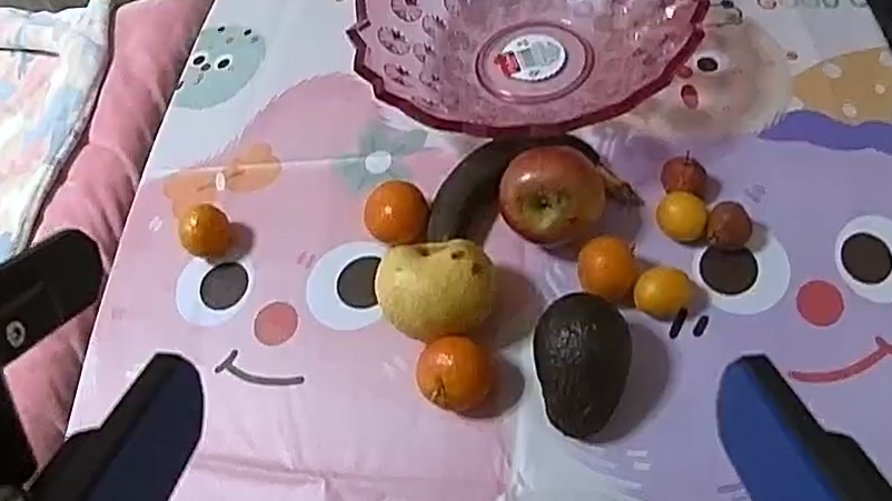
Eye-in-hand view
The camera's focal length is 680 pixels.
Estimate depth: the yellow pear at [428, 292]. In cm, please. Relative to the camera, the yellow pear at [428, 292] sits at a depth of 38.8 centimetres.
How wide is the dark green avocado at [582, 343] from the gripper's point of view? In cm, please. The true width of the dark green avocado at [582, 343] is 5.2 centimetres.
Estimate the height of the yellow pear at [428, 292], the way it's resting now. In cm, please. The yellow pear at [428, 292] rises 6.2 centimetres from the table.
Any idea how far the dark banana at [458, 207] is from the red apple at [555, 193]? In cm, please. The estimated distance from the red apple at [555, 193] to the dark banana at [458, 207] is 7.5 centimetres.
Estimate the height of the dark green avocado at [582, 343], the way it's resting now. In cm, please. As it sits, the dark green avocado at [582, 343] is 5.1 centimetres tall.
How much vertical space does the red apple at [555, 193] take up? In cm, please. The red apple at [555, 193] rises 6.0 centimetres from the table.
